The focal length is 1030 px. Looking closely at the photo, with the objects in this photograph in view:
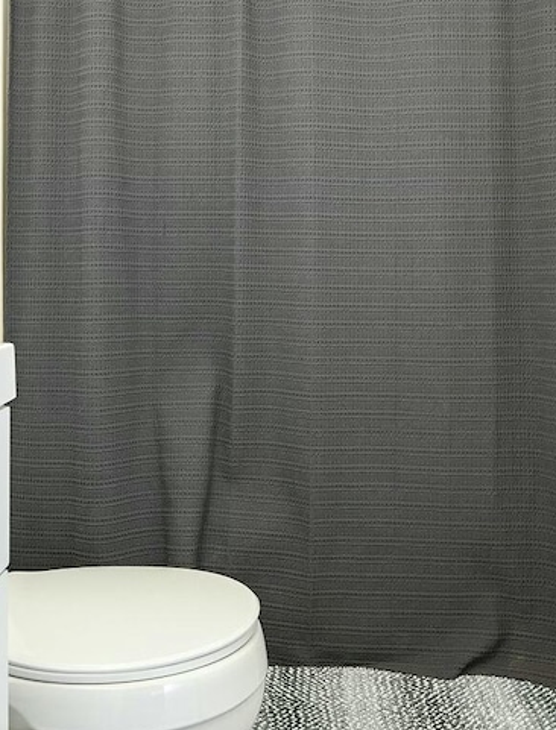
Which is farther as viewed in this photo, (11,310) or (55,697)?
(11,310)

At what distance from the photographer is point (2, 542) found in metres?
1.01

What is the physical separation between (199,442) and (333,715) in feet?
2.12

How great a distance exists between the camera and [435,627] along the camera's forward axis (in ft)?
7.72

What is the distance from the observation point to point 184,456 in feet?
7.70

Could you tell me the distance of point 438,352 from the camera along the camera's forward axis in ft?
7.60

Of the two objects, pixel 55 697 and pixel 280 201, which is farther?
pixel 280 201

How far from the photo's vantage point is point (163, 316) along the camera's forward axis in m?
2.34

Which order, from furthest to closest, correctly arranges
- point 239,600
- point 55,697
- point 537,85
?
point 537,85, point 239,600, point 55,697

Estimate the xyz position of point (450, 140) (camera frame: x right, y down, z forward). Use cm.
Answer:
(38, -50, 229)

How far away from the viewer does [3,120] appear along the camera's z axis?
2.32 metres

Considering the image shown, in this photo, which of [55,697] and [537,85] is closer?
[55,697]

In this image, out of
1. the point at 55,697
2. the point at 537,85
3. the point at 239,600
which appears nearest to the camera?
the point at 55,697

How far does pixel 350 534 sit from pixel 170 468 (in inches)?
17.0

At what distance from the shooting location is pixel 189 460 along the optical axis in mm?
2344

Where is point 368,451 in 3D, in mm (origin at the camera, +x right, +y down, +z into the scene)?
(202, 194, 2336)

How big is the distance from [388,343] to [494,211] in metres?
0.37

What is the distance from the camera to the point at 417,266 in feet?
7.58

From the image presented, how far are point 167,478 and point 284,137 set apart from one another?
818mm

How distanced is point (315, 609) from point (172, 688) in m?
1.06

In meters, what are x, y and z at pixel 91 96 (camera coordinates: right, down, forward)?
(-0.42, -0.60, 2.29)

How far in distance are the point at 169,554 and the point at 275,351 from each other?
52 cm

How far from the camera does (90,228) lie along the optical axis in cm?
229
